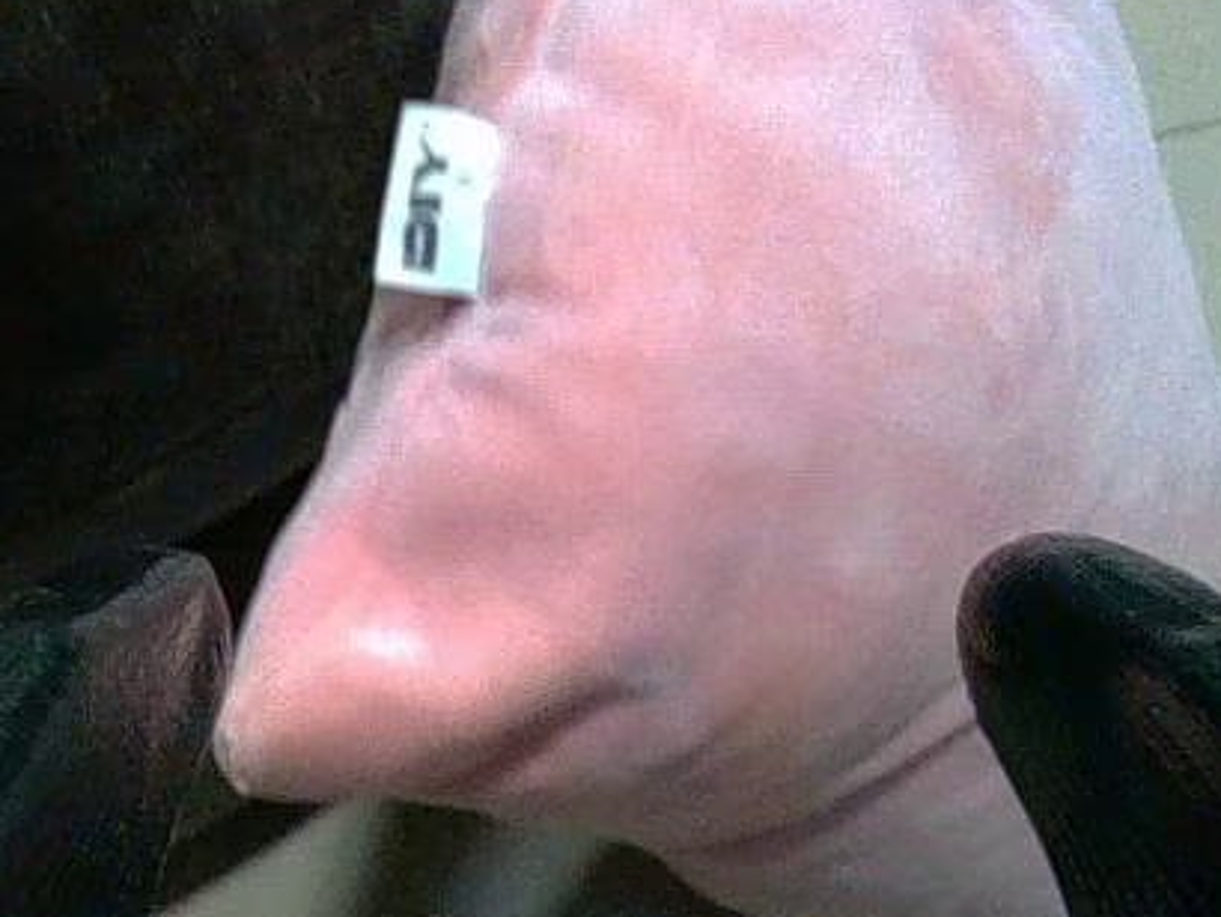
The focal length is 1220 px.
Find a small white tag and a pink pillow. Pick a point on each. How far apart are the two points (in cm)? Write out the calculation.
Small white tag: pixel (430, 248), depth ~ 18.1 cm
Pink pillow: pixel (835, 320), depth ~ 17.2 cm
Offset in the image plane ~ 5.9 cm
Depth offset = 18.1 - 17.2 = 0.9 cm
Distance = sqrt(offset in the image plane**2 + depth offset**2) = sqrt(5.9**2 + 0.9**2) = 6.0 cm
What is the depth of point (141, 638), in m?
0.085
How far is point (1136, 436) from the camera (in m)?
0.206
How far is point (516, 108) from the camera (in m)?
0.185
